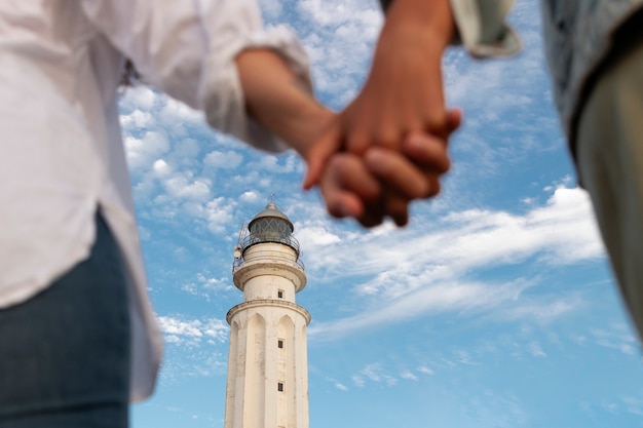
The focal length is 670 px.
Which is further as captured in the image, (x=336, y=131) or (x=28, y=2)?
(x=28, y=2)

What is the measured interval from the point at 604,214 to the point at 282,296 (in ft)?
64.1

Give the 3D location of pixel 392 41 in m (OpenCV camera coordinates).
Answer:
(0.09, -0.22, 0.84)

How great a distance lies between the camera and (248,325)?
64.9 ft

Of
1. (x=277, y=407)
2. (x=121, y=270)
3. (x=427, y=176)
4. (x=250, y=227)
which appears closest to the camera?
(x=427, y=176)

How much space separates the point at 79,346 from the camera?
2.66 feet

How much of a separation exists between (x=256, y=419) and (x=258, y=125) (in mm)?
18707

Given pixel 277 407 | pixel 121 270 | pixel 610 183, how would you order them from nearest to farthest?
1. pixel 121 270
2. pixel 610 183
3. pixel 277 407

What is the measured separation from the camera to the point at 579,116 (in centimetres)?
137

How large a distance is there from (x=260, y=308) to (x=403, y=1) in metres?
19.3

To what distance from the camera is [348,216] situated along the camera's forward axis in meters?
0.74

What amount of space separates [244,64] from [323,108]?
12 centimetres

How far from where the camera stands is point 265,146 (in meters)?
0.97

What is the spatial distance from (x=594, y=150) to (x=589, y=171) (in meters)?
0.06

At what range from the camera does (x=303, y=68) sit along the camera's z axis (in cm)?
94

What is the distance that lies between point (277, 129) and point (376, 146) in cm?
18

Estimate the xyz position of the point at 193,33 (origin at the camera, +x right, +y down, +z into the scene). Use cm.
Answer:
(-18, -25, 92)

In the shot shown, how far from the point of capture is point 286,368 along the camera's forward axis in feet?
63.5

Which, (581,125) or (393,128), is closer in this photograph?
(393,128)

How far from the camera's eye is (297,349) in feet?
64.5

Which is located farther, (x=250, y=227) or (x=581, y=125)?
(x=250, y=227)

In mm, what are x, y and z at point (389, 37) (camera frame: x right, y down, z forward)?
(87, -225, 848)

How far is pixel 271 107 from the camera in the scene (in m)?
0.88
